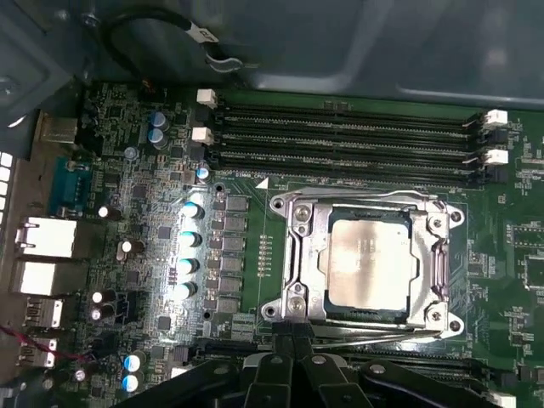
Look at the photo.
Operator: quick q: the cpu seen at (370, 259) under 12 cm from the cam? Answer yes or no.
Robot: No.
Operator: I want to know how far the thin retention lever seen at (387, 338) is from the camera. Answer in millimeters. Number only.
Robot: 167
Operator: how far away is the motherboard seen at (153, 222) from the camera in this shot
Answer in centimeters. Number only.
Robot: 17.9
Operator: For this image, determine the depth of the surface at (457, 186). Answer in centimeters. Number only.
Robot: 17.9
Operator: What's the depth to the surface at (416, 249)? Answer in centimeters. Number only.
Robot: 16.9
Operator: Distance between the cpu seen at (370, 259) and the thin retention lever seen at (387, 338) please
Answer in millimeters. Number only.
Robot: 41
